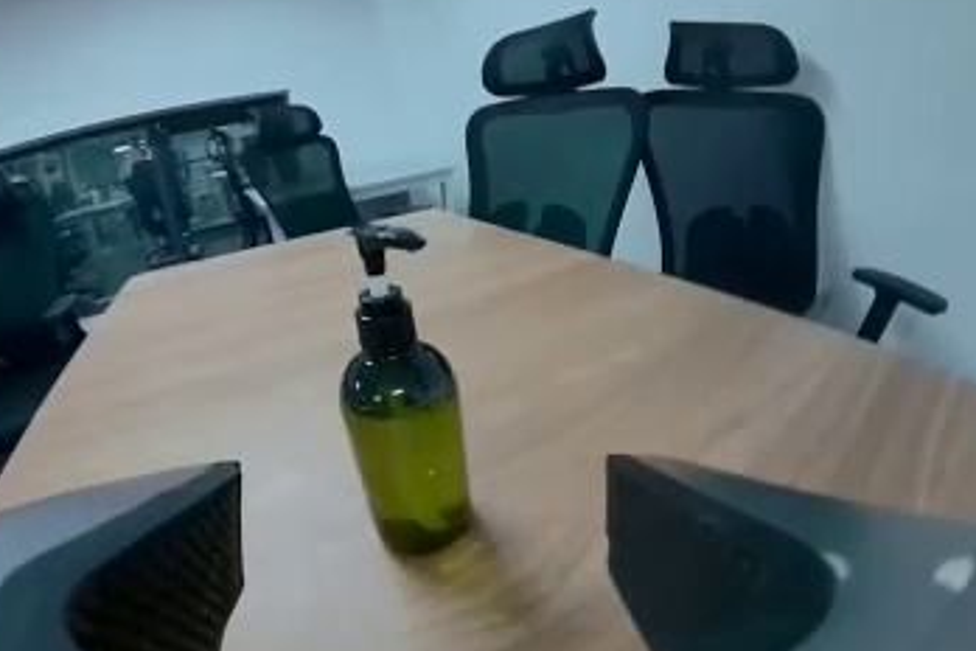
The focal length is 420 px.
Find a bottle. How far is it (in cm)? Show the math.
Location: (405, 433)
Edges: (339, 402), (454, 375)
Size in the image = sqrt((454 - 339)**2 + (402 - 375)**2) = 118 px
Real size ~ 4.8 cm
Distance = focal length * real size / size in the image = 420 * 4.8 / 118 = 17.1 cm
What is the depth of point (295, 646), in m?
0.14
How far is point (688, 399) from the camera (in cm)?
28.1
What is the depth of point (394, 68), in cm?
245.8
